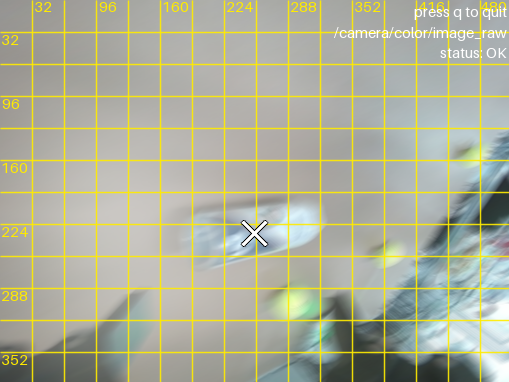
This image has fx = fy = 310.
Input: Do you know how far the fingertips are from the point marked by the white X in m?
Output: Roughly 0.233 metres
